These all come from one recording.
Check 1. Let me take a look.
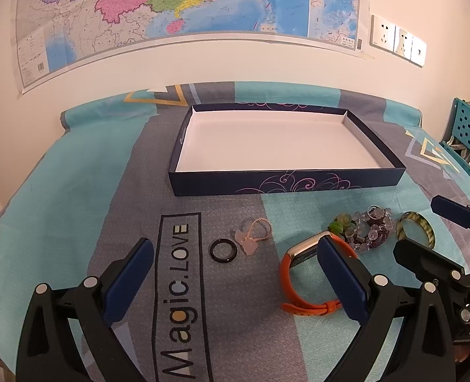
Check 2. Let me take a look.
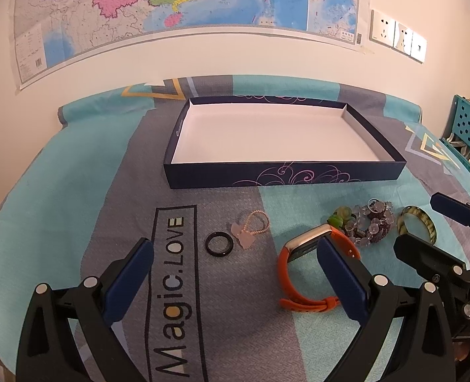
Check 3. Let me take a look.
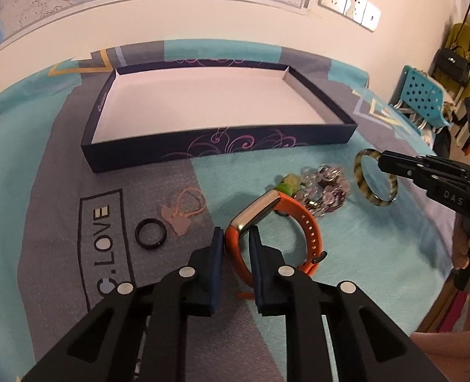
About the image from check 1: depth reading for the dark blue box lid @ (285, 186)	20 cm
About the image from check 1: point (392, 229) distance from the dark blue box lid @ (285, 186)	13 cm
